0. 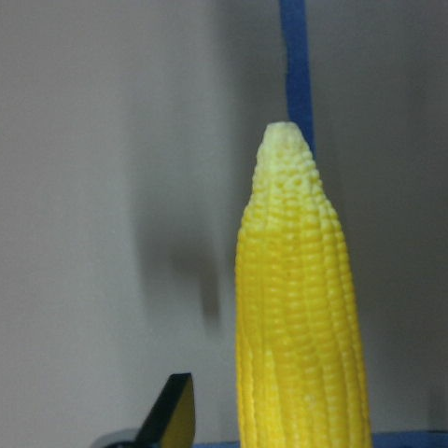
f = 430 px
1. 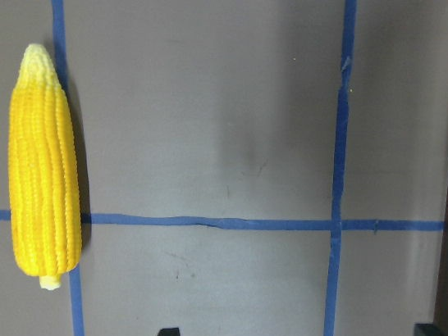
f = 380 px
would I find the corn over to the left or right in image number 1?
left
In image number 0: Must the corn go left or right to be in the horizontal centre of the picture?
left
